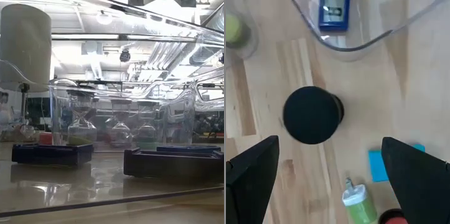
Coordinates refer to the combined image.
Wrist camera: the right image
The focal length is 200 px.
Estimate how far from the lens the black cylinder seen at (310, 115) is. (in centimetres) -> 15.7 cm
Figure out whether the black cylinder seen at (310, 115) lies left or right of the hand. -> left
